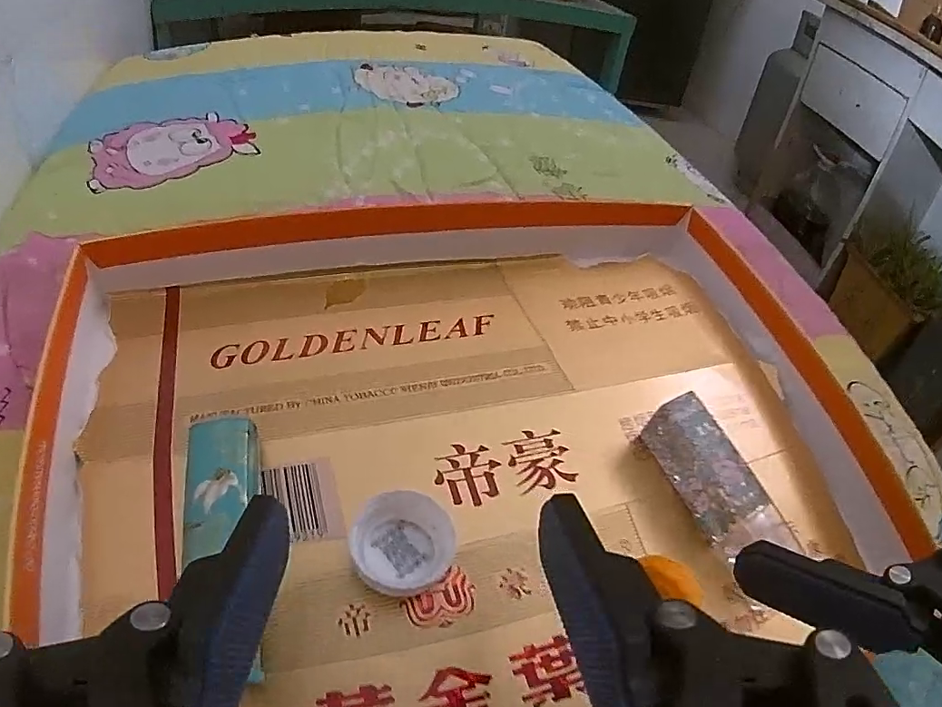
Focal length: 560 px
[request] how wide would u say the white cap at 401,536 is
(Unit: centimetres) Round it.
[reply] Just about 3 centimetres.
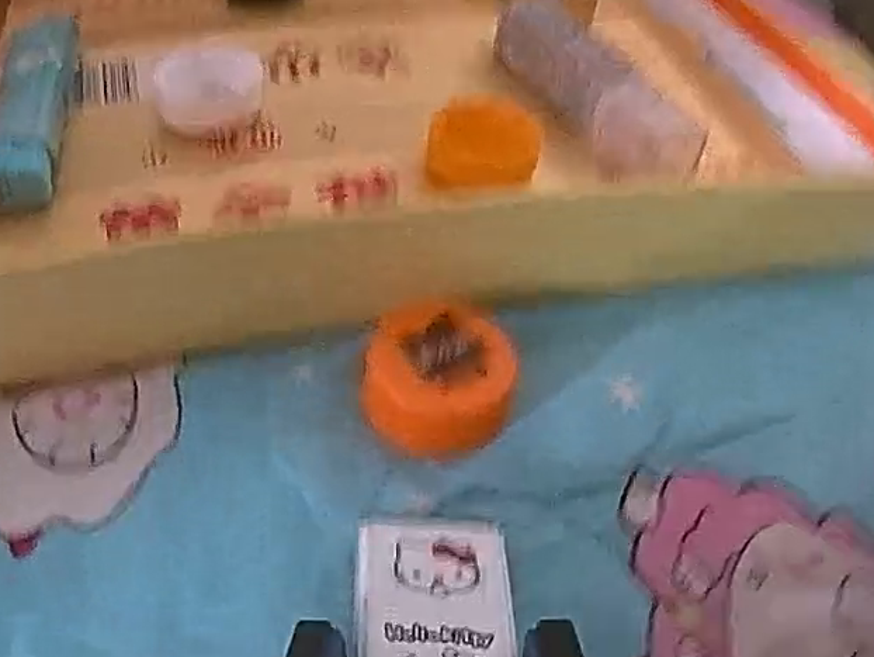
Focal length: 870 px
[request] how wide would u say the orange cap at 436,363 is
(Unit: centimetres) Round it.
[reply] Just about 3 centimetres.
